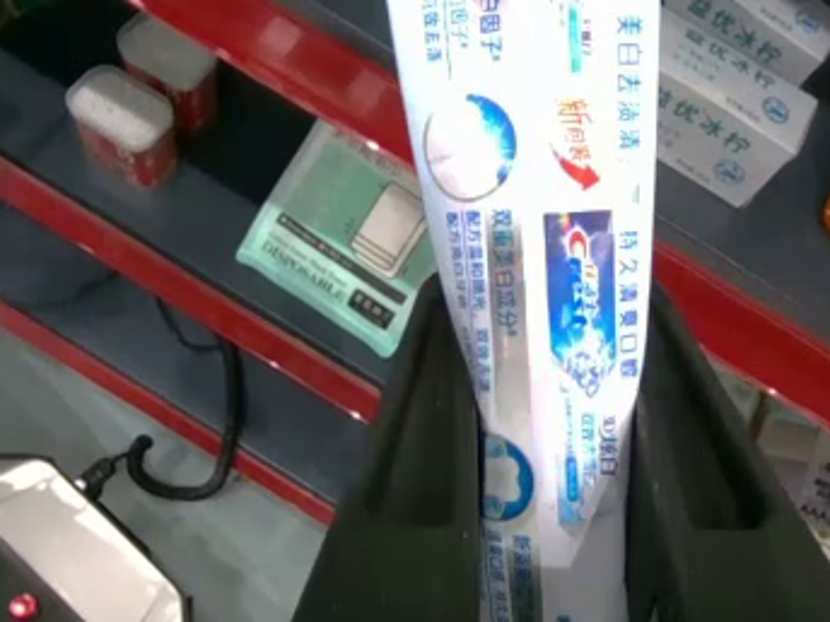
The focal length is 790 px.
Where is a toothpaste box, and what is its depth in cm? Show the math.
Position in the image: (734, 114)
Opposite edges: (675, 170), (747, 55)
Size in pixels = √((747 - 675)² + (170 - 55)²) = 136 px
Actual size ≈ 6.1 cm
Distance = focal length × actual size / size in pixels = 790 × 6.1 / 136 = 35.4 cm
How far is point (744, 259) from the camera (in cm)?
37.8
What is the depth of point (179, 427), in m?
1.112
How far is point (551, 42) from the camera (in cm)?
7.6
